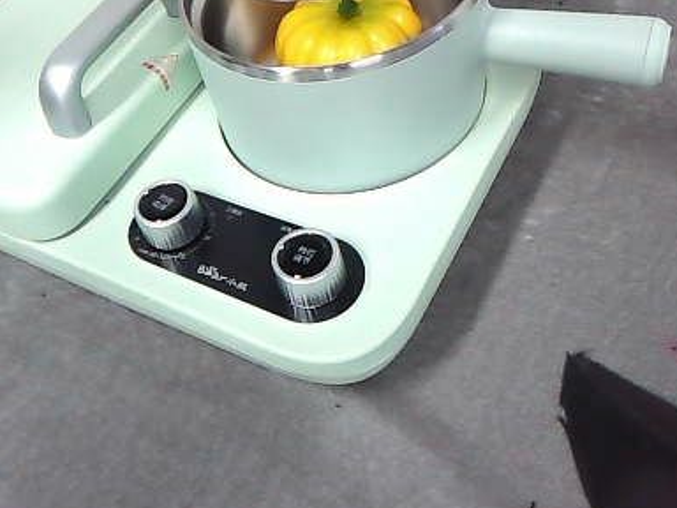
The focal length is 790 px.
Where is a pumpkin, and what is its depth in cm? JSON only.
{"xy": [346, 29], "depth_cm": 42.9}
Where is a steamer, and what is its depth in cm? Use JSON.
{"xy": [341, 126], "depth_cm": 37.9}
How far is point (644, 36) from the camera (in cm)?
35.2
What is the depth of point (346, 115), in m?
0.374
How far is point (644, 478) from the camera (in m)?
0.099
